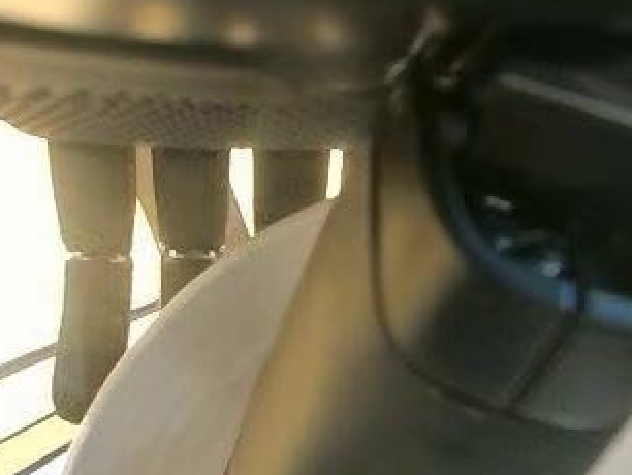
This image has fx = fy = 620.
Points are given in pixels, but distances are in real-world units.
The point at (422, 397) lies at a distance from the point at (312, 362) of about 1.7 cm.
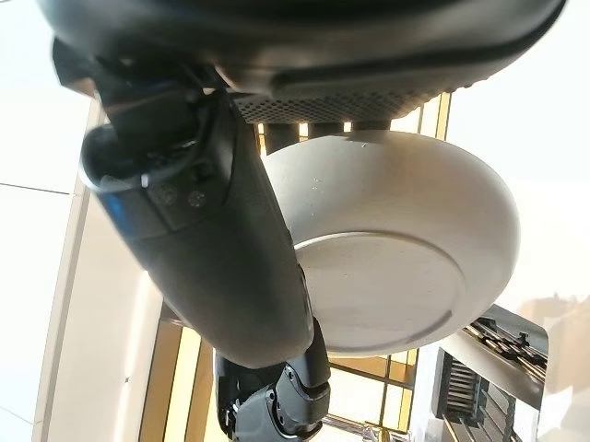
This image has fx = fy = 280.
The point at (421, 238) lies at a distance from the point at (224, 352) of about 9.2 cm.
